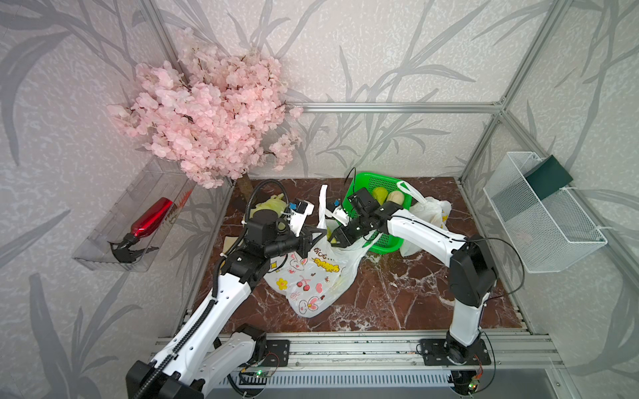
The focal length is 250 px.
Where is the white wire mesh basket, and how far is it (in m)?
(527, 194), 0.703 m
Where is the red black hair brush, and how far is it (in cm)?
(164, 209), 66.5 cm
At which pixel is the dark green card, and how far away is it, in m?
(544, 179), 0.743 m
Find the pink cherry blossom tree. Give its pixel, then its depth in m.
(214, 114), 0.646 m
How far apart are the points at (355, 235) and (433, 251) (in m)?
0.261
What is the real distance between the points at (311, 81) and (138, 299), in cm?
89.8
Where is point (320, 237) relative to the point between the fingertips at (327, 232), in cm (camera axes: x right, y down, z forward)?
-1.7, 1.0, -1.3
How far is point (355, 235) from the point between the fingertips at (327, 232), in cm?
9.9
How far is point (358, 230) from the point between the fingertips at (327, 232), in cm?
10.0
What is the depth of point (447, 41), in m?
0.814
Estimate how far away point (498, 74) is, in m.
0.885
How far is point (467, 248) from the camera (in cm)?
53.1
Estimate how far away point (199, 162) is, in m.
0.723
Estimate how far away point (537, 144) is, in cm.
82.2
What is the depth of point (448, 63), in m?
0.866
